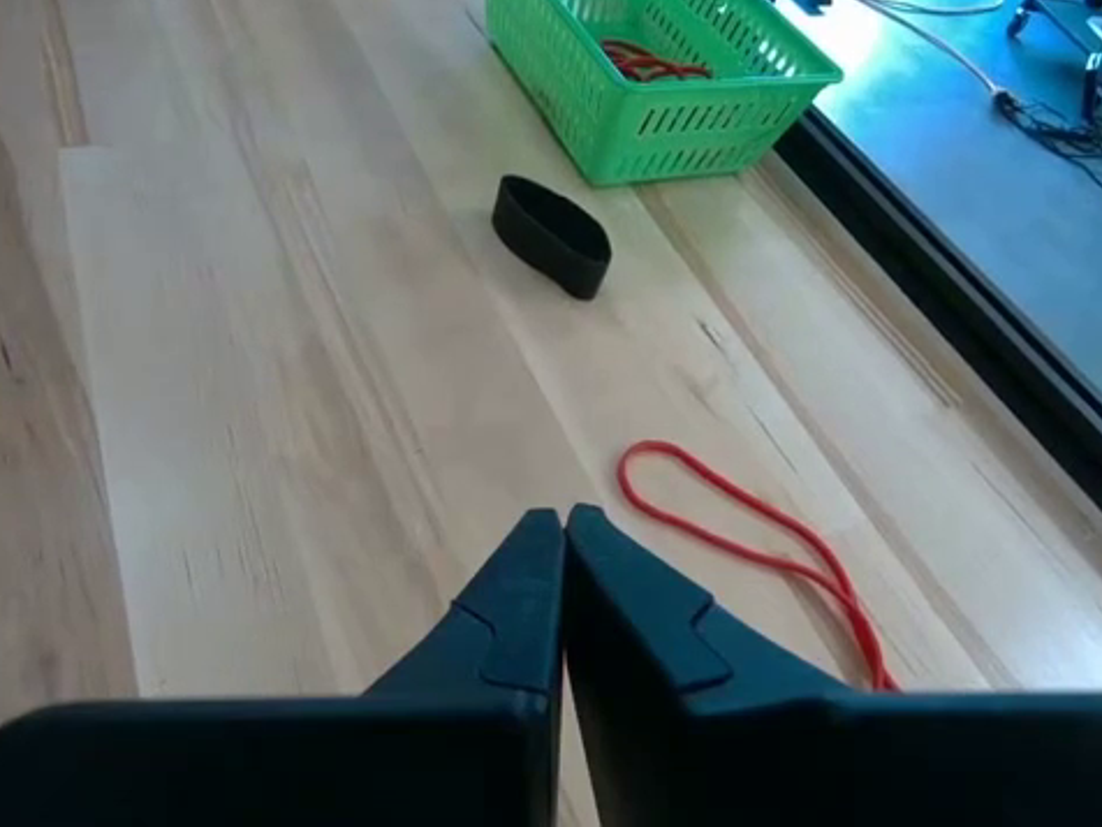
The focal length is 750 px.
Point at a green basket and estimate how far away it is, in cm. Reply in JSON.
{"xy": [665, 128], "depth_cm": 30.0}
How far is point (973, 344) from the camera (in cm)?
30.5
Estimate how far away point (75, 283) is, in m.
0.24
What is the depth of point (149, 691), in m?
0.17
